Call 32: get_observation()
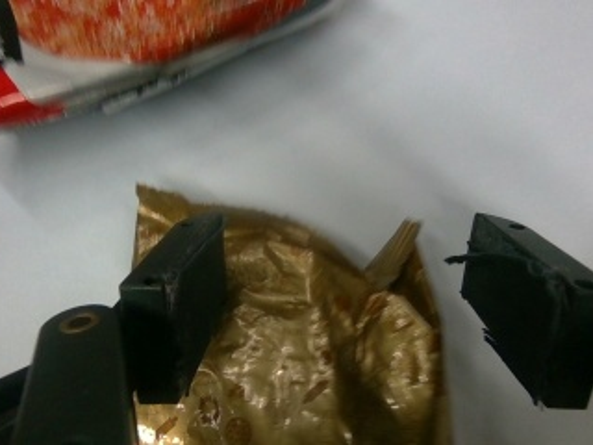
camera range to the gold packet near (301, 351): 0.091 m
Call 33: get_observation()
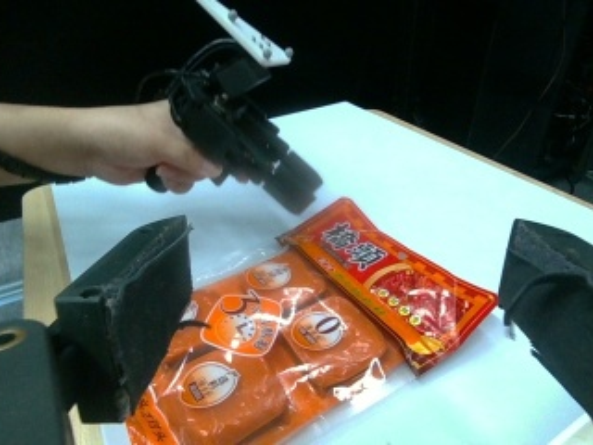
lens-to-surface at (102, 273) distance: 0.071 m
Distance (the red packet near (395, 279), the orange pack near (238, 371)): 0.144 m
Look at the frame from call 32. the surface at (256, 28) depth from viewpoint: 0.116 m
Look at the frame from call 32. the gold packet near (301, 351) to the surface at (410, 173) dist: 0.073 m
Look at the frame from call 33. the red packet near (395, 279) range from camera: 0.329 m
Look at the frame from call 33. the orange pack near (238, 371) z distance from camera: 0.273 m
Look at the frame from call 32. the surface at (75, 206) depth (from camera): 0.135 m
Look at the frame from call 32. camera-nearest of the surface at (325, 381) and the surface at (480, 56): the surface at (325, 381)
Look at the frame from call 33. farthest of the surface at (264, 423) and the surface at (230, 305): the surface at (230, 305)
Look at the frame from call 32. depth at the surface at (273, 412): 0.088 m
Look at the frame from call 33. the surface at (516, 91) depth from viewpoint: 1.407 m
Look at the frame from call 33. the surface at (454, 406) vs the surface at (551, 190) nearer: the surface at (454, 406)
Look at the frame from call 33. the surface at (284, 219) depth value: 0.431 m
